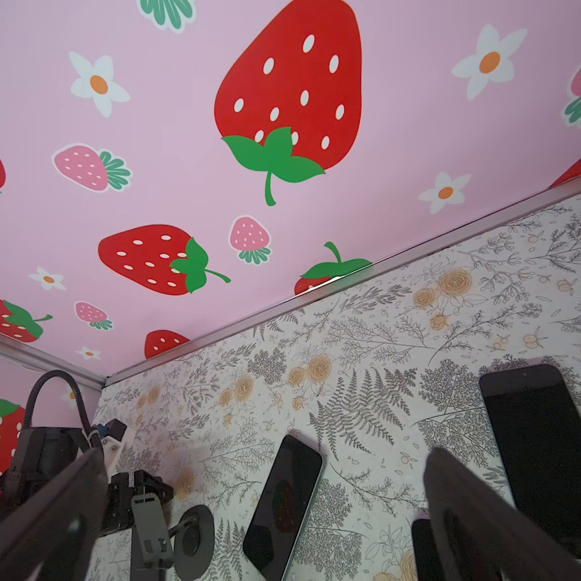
How far am I from the phone located at (556, 475), measured at the fingertips?
13 in.
